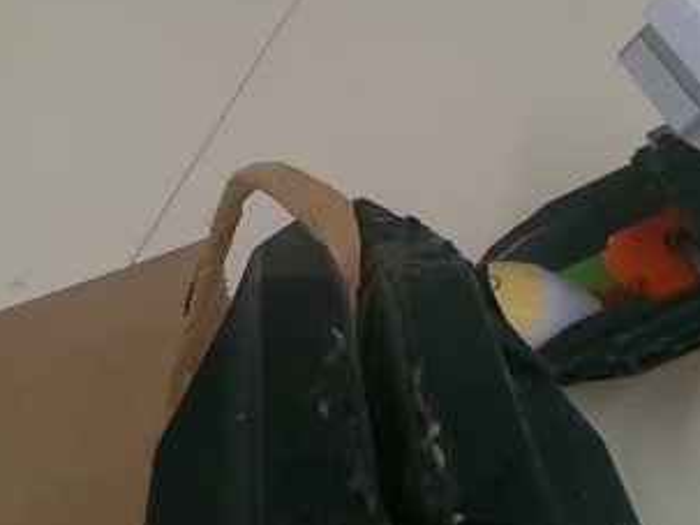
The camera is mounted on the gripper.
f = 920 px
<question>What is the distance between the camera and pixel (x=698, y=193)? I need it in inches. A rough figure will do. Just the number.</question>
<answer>11</answer>
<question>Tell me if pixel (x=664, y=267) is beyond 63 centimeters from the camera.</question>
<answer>no</answer>
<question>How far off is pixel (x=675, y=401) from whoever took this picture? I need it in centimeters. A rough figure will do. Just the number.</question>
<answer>32</answer>
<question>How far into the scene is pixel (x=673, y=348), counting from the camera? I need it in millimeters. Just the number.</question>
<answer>281</answer>
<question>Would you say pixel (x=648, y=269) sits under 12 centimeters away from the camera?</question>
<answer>no</answer>
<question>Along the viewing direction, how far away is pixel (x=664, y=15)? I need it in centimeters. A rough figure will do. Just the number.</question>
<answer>25</answer>
